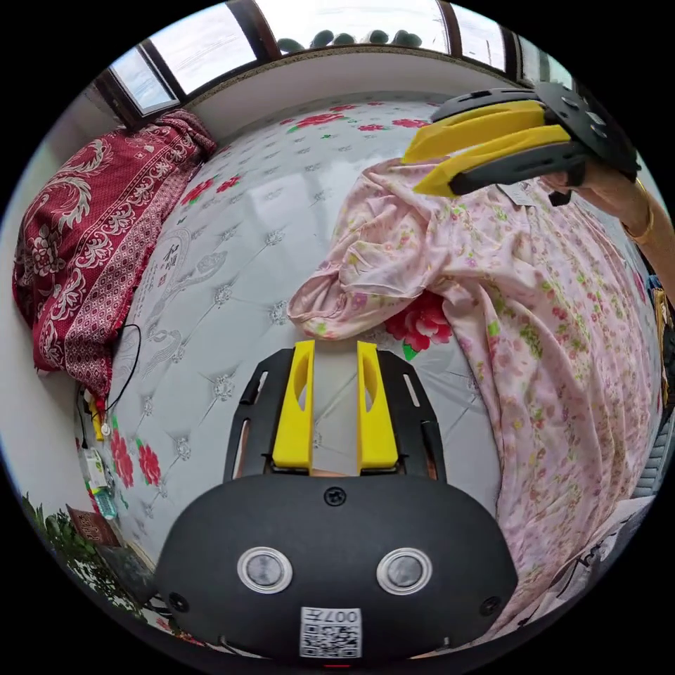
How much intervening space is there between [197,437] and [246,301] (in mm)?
170

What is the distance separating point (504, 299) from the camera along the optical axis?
150 millimetres

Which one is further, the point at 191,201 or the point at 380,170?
the point at 191,201

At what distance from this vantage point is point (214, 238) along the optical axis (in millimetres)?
280

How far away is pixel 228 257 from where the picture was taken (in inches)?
9.96

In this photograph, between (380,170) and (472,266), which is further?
(380,170)

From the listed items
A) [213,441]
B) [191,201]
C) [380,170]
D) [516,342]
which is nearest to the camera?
[516,342]

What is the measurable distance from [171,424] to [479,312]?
374 mm

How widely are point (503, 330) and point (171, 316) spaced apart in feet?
1.409

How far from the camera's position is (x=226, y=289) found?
233 mm

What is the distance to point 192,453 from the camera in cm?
16.8

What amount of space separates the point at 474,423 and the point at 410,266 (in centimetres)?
15.5

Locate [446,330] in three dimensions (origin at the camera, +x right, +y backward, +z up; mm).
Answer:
(101, -171, 12)

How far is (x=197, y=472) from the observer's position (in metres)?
0.160

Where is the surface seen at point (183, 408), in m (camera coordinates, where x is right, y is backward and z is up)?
(-0.193, -0.190, -0.080)

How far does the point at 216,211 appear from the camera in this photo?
314 mm

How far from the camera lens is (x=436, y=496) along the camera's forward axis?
0.044 meters

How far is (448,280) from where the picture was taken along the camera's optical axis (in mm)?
164

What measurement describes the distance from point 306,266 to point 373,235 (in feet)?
0.269

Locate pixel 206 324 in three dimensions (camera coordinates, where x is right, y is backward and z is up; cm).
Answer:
(-17.3, -22.1, 2.5)

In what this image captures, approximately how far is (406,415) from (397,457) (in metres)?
0.019

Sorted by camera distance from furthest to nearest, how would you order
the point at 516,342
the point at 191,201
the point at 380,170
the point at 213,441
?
the point at 191,201, the point at 380,170, the point at 213,441, the point at 516,342

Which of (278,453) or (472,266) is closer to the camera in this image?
(278,453)
